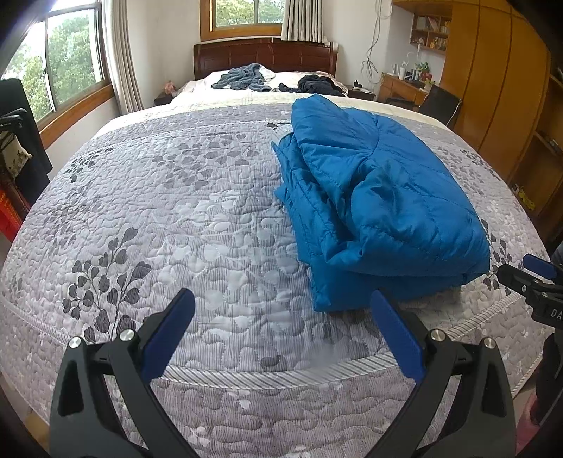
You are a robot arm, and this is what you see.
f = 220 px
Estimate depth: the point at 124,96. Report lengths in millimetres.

1259

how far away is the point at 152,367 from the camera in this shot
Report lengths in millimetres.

62

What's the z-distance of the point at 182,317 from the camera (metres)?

0.099

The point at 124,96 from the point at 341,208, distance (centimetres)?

220.5

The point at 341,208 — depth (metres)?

0.142

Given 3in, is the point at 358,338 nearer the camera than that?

No.

